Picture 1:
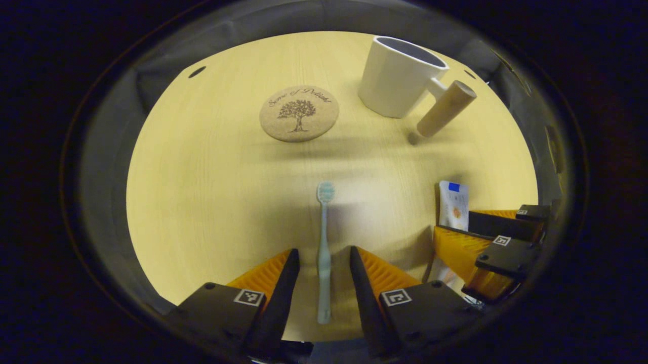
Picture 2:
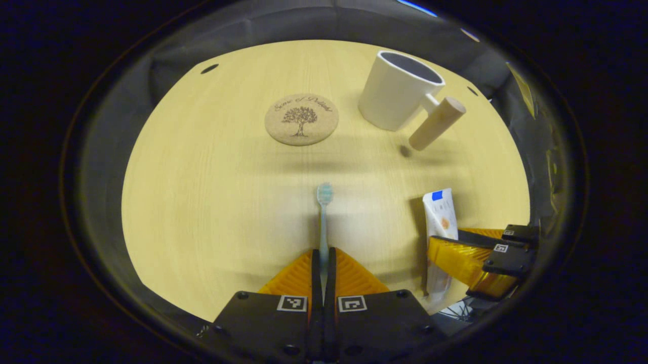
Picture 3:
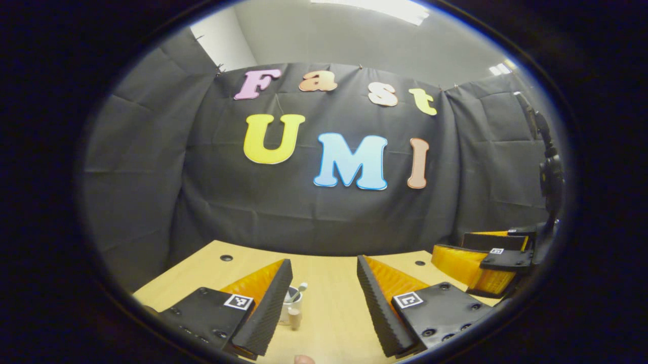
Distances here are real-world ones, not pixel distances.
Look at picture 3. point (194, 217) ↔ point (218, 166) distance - 447 millimeters
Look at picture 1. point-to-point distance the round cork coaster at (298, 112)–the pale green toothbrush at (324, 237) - 172 millimeters
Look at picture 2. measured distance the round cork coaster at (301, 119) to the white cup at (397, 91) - 133 millimeters
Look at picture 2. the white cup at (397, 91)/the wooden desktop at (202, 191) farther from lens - the wooden desktop
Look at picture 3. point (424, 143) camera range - 975 millimeters
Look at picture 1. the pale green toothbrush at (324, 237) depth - 155 millimeters
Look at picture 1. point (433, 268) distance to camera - 141 millimeters
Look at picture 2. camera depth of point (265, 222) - 168 millimeters
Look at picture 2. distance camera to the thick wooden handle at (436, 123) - 121 millimeters
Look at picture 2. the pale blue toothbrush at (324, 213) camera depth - 166 millimeters
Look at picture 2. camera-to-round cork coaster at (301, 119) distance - 206 millimeters
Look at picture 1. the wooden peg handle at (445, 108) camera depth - 103 millimeters
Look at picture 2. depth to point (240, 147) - 193 millimeters
